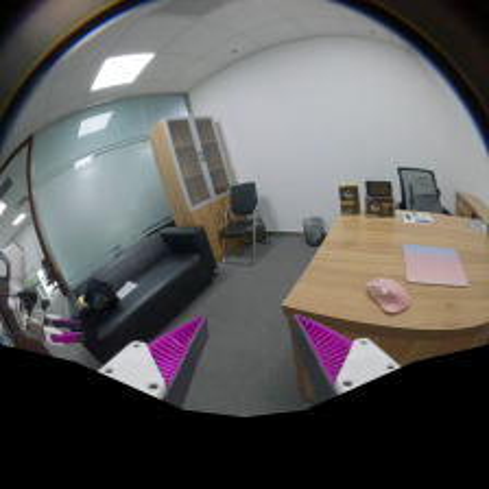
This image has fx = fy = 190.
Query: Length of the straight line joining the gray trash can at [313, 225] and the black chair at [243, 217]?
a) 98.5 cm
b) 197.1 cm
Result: a)
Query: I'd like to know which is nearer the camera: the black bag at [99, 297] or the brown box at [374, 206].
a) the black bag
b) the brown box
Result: b)
